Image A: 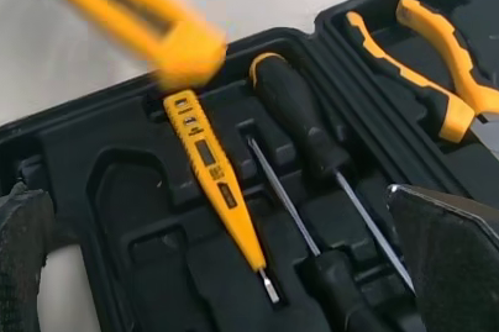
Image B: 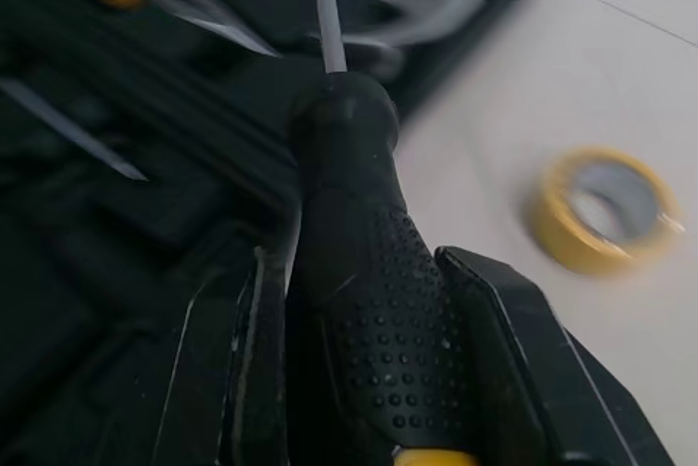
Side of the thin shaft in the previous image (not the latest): right.
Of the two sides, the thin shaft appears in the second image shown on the left.
